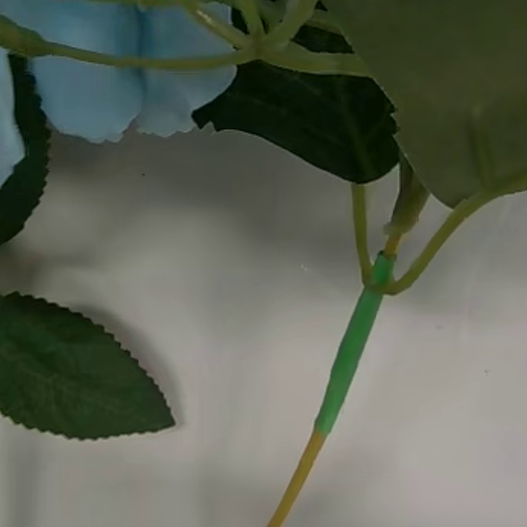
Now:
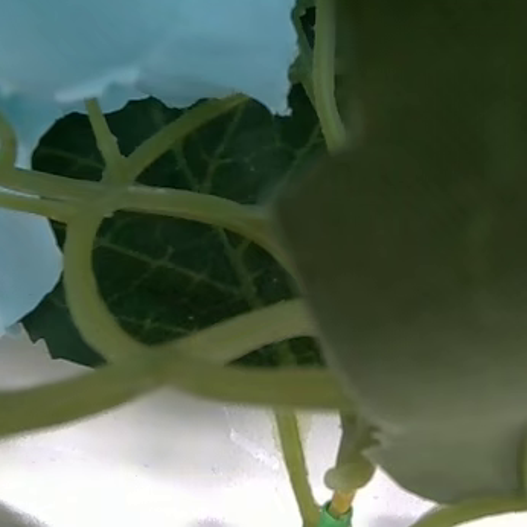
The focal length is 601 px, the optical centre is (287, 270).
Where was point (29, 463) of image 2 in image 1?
[147, 280]
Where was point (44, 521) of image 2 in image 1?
[150, 331]
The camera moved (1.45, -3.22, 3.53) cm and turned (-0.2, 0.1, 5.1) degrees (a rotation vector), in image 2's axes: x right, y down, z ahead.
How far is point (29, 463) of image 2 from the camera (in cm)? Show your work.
Match in image 1: (147, 280)
Lens distortion: small
Without the rotation = (147, 280) rotated by (0.2, -0.1, -5.1) degrees = (147, 290)
Shift in y = 290 - 463 = -173 px
Pixels from centre = 290 - 270 = 20 px
Depth = (focal length * move down - pixels from centre * move ahead) / shift = (601 * (-3.22) - 20 * 3.53) / (-173) = (-1935.22 - 70.6) / (-173) = -2005.82 / (-173) = 11.6 cm
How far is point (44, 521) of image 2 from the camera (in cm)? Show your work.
Match in image 1: (150, 331)
Lens distortion: small
Without the rotation = (150, 331) rotated by (0.2, -0.1, -5.1) degrees = (155, 341)
Shift in y = 341 - 521 = -180 px
Pixels from centre = 341 - 270 = 71 px
Depth = (focal length * move down - pixels from centre * move ahead) / shift = (601 * (-3.22) - 71 * 3.53) / (-180) = (-1935.22 - 250.63) / (-180) = -2185.85 / (-180) = 12.1 cm
